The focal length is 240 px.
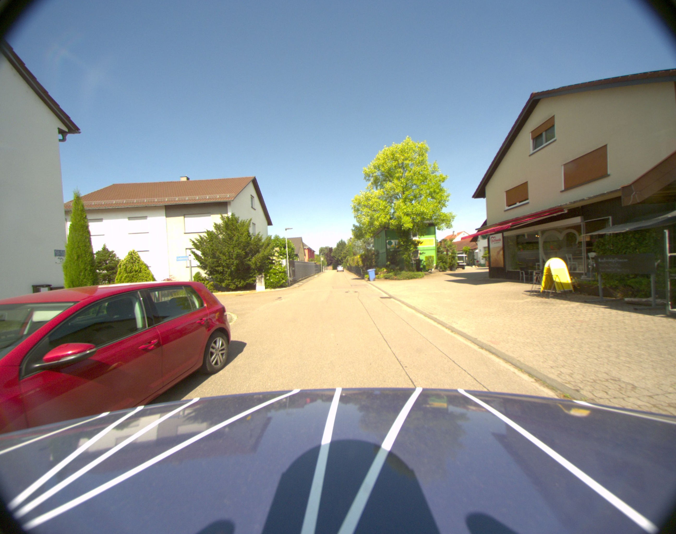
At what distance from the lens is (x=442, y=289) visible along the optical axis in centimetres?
1439

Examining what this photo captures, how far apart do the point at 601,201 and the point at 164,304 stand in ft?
44.8

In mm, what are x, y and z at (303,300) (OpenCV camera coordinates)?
(-1810, 1571, 11964)

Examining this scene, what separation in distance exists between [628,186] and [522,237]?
17.5ft

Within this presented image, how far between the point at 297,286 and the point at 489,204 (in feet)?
53.0

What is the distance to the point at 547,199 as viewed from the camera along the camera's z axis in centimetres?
1216

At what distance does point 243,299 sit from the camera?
14.2 metres

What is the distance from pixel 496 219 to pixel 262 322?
1667 cm

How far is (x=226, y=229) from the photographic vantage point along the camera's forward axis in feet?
54.3

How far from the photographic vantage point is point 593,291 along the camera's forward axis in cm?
812

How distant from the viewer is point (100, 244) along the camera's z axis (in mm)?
19082

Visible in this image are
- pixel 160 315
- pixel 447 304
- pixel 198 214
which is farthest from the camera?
pixel 198 214

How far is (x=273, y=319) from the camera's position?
26.5ft

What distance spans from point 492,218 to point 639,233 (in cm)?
984

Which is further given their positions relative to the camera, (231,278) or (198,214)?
(198,214)

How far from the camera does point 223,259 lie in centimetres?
1617

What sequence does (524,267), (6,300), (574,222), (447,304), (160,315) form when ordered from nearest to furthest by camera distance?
(160,315), (6,300), (447,304), (574,222), (524,267)

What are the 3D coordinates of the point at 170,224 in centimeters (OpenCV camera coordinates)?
(-1354, -364, 1909)

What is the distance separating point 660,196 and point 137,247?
27.3 meters

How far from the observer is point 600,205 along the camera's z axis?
9.29 meters

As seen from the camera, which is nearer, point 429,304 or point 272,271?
point 429,304

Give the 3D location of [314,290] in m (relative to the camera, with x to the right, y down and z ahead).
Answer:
(-1.71, 1.48, 16.51)

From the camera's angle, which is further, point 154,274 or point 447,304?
point 154,274
